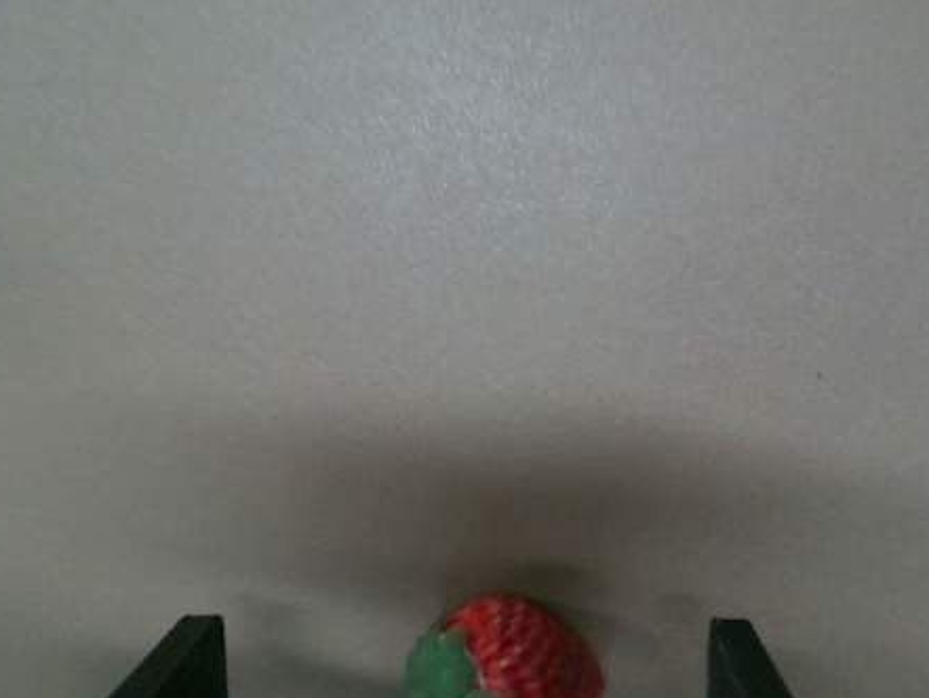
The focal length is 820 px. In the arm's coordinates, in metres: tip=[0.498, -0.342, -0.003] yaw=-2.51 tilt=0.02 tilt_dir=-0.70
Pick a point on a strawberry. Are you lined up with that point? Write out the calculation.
Strawberry: pixel (504, 682)
Going straight down, the gripper lands at: (469, 636)
Gap right in the picture ≈ 0.007 m
Gap up in the picture ≈ -0.003 m
Picture right, in the arm's axes = (cos(yaw), sin(yaw)) = (cos(-2.51), sin(-2.51)) = (-0.807, -0.590)
Picture up, in the arm's axes = (-sin(yaw), cos(yaw)) = (0.590, -0.807)
Move = gap right * picture right + gap up * picture up = 0.007 * (-0.807, -0.590) + (-0.003) * (0.590, -0.807) = (-0.007, -0.002) m
New position = tip + move = (0.498, -0.342) + (-0.007, -0.002) = (0.491, -0.344) m
Distance to move = sqrt((-0.007)^2 + (-0.002)^2) = 0.007 m
Lined up (within 0.02 m)? 0.007 < 0.02, so yes
